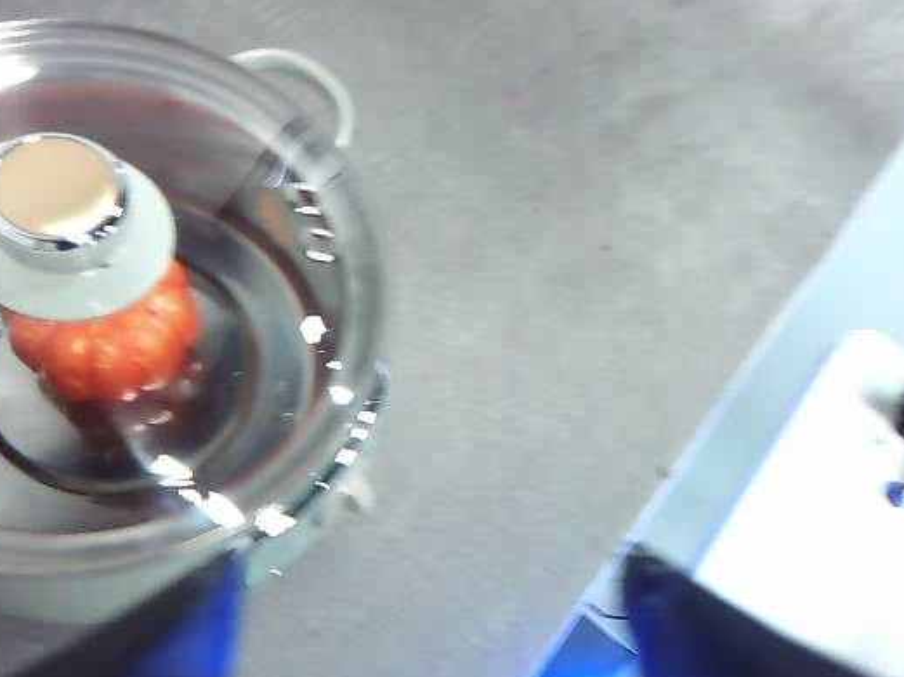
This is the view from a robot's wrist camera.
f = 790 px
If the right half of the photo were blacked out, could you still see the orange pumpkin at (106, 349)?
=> yes
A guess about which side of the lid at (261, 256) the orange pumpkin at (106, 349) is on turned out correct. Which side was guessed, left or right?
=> left
